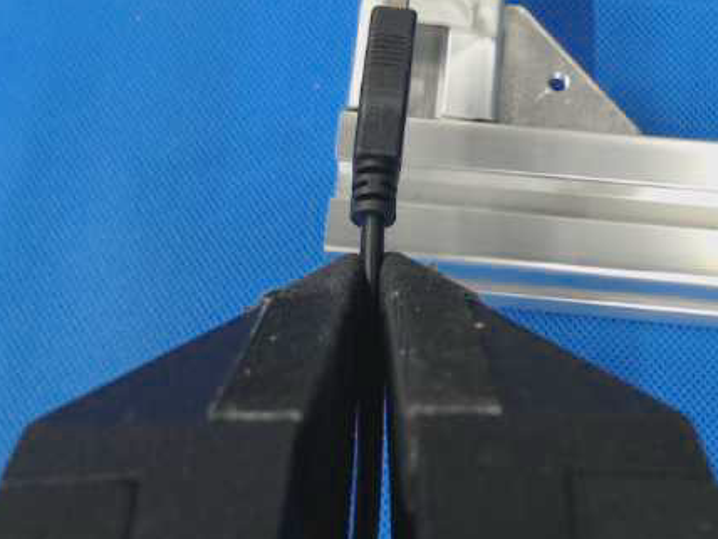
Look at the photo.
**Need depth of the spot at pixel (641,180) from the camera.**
21.1 centimetres

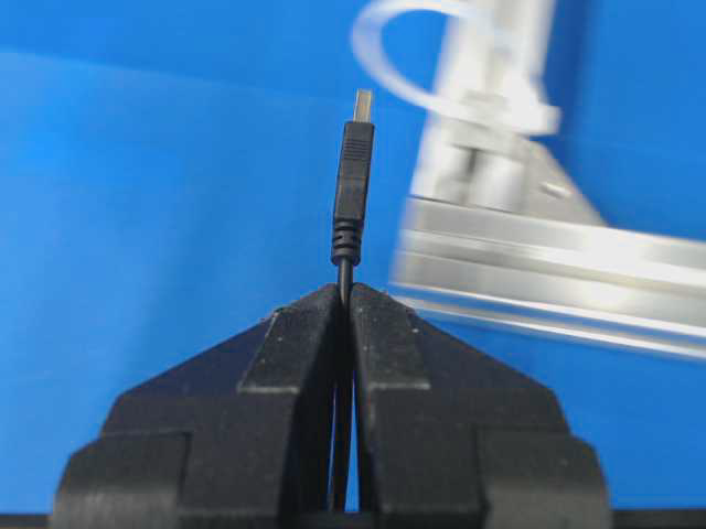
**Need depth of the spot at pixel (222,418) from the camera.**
7.6 centimetres

